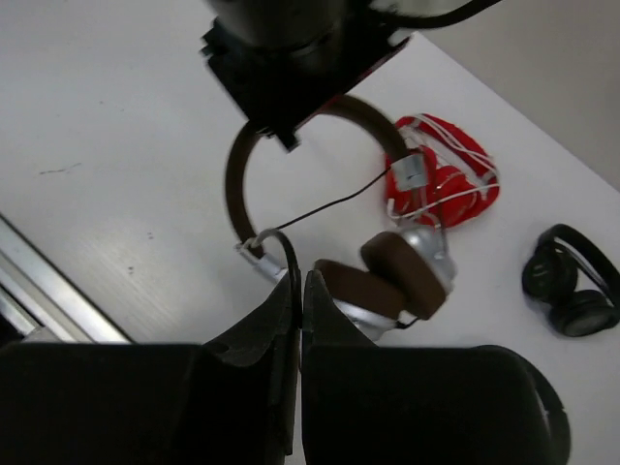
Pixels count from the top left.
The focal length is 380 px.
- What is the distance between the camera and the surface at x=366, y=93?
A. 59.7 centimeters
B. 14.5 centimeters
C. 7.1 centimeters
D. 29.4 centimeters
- A. 59.7 centimeters
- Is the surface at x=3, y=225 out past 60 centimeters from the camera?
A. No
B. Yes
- A. No
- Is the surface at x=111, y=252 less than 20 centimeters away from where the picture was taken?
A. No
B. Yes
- A. No
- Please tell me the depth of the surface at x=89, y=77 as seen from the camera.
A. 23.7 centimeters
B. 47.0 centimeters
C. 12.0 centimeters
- B. 47.0 centimeters
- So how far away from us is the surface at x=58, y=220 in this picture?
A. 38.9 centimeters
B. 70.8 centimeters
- A. 38.9 centimeters
